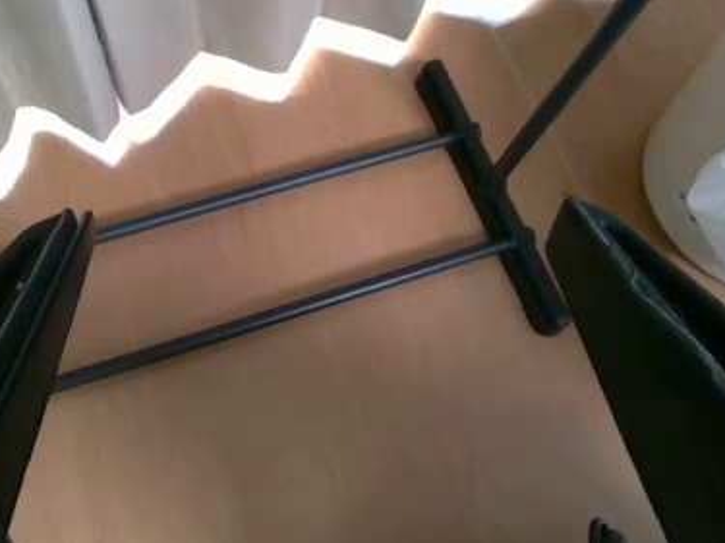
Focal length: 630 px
<question>i need the depth for the point at (526, 180)
(in cm) Number only.</question>
<answer>90</answer>
<question>Could you check which is nearer to the camera, the point at (203, 269) or the point at (509, 126)?</question>
<answer>point at (203, 269)</answer>
<question>Depth to the point at (155, 275), please. (in cm) Number only.</question>
<answer>76</answer>
<question>Measured from the camera, is the point at (633, 66) farther than the point at (45, 35)? (Y/N)</question>
<answer>Y</answer>
<question>How far into the scene is the point at (178, 507), counting from the camera (cm)? Number only.</question>
<answer>67</answer>
<question>How far would I have to move to get from the point at (509, 126) to the point at (633, 66) in a straight line (cm)? Number only.</question>
<answer>24</answer>
<question>Quick check: how far is the point at (178, 507) from the point at (526, 180) (cm)? Number only.</question>
<answer>61</answer>
